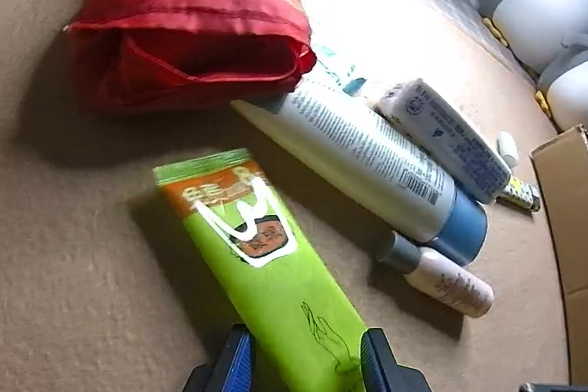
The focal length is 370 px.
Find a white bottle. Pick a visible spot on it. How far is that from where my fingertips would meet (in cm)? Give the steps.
Where the fingertips would meet: at (302, 333), depth ≈ 13.1 cm
White bottle: at (427, 269), depth ≈ 15.5 cm
Ahead = object depth - fingertip depth = 15.5 - 13.1 = 2.4 cm
Right of the fingertips ≈ 5.5 cm
Down from the fingertips ≈ -2.1 cm
Straight-line distance = √(ahead² + right² + down²) = √(2.4² + 5.5² + (-2.1)²) = 6.4 cm
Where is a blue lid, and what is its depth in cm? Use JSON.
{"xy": [460, 240], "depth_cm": 16.3}
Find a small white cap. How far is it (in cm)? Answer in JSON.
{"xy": [506, 146], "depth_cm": 26.8}
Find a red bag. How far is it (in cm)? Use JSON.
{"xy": [193, 15], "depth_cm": 10.4}
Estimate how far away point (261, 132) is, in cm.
15.0
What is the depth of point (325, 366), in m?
0.11
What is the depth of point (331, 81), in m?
0.18
